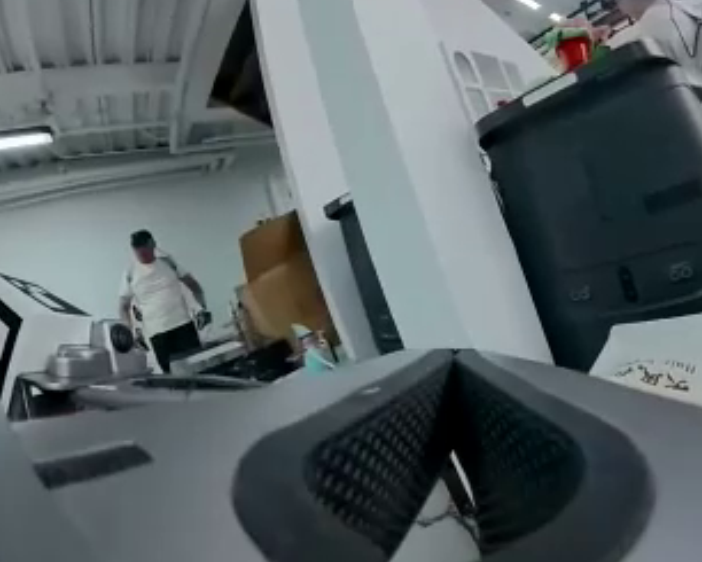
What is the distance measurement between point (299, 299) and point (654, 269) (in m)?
1.502

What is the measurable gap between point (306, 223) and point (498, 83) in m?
1.785

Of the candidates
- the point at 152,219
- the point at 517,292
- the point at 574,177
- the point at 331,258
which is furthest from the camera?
the point at 152,219

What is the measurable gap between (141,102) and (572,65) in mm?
3448

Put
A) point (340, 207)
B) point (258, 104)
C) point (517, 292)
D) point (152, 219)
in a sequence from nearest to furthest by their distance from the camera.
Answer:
point (517, 292) < point (340, 207) < point (258, 104) < point (152, 219)

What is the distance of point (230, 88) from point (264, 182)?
1585 millimetres

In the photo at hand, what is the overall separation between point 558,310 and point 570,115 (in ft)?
1.567

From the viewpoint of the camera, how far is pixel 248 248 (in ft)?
5.288

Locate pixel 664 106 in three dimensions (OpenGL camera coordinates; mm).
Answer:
(595, 308, -425)

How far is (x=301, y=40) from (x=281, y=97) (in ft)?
1.269

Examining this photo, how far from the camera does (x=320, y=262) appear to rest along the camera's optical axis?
162.7cm

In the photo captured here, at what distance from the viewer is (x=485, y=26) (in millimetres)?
2345

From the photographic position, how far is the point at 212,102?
2.904 metres

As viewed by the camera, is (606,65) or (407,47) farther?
(407,47)

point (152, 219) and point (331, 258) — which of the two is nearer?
point (331, 258)

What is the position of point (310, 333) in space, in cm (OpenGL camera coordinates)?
(-12.5, -16.3, -114.2)

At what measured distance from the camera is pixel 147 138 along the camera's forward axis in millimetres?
3448

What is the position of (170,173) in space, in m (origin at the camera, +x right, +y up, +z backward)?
(-2.112, 1.107, -3.867)

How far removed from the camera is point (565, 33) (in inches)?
18.93

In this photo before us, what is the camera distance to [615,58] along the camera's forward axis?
425 millimetres

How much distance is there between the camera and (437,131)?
668mm

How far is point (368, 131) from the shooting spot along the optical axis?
0.679 metres
